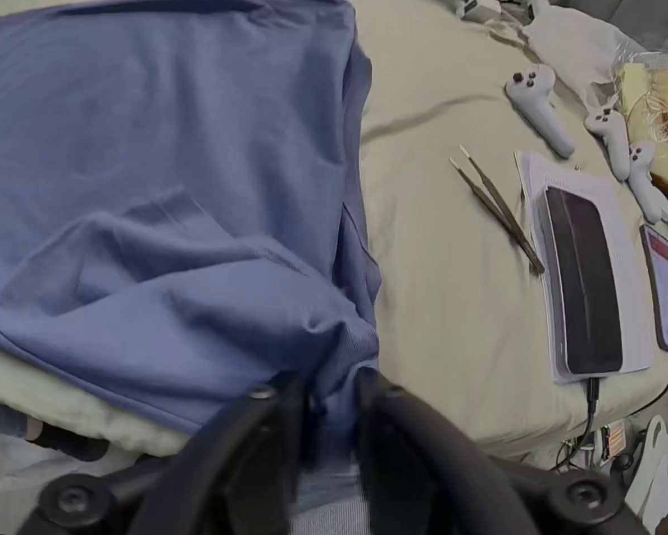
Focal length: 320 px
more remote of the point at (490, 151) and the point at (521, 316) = the point at (490, 151)
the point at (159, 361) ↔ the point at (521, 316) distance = 219 mm
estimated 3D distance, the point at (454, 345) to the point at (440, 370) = 19 mm
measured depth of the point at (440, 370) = 172 mm
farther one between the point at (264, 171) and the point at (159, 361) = the point at (264, 171)
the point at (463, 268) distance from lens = 203 mm
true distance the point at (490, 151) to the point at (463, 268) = 138 mm
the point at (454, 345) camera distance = 180 mm
